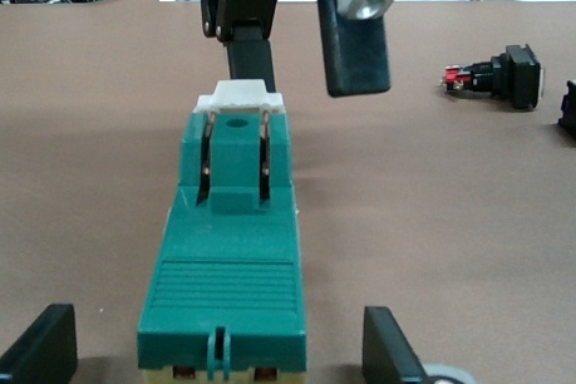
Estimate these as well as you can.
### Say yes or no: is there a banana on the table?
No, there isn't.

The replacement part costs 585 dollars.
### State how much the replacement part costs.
The replacement part costs 585 dollars.

### vertical gripper-frame offset to the load switch at (229, 264) (millimeters)? No need to be exact.
Up by 30mm

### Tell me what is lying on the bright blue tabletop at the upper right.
The tabletop is brown; a black part with a red piece lies there.

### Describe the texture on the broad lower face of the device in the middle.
It has a panel of raised horizontal ridges.

### Estimate the left/right move needed to align the gripper with the load switch at (229, 264). (Unit: millimeters) No need to be exact.
Right by 4mm

